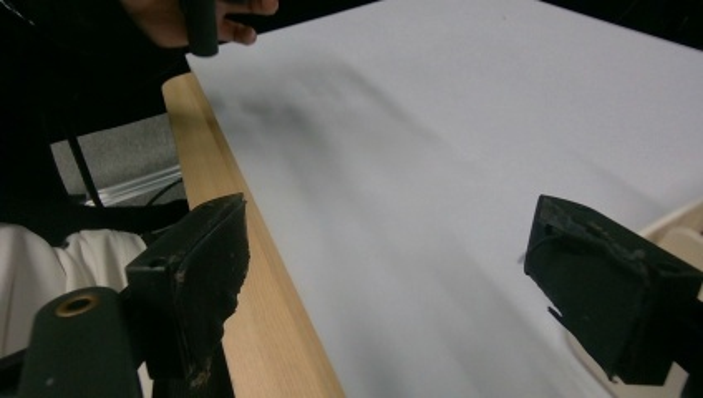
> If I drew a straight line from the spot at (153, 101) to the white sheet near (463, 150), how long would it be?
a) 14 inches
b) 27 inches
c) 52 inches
c) 52 inches
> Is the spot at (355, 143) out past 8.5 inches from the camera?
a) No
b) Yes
b) Yes
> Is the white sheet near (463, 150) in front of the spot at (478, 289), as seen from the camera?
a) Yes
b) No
b) No
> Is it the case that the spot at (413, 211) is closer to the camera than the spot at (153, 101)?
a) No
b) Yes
b) Yes
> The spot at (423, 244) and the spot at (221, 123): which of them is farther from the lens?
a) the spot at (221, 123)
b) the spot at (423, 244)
a) the spot at (221, 123)
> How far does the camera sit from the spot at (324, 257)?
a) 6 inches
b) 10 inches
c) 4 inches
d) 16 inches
b) 10 inches
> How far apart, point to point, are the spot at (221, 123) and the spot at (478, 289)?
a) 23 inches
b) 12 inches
b) 12 inches
